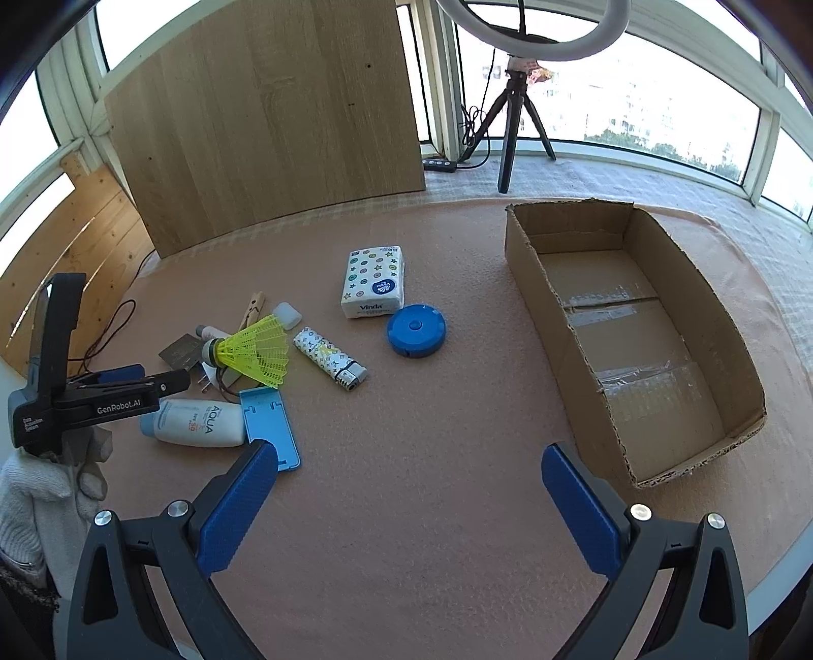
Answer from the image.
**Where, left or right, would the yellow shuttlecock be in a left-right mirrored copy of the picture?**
right

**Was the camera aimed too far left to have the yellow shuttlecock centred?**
no

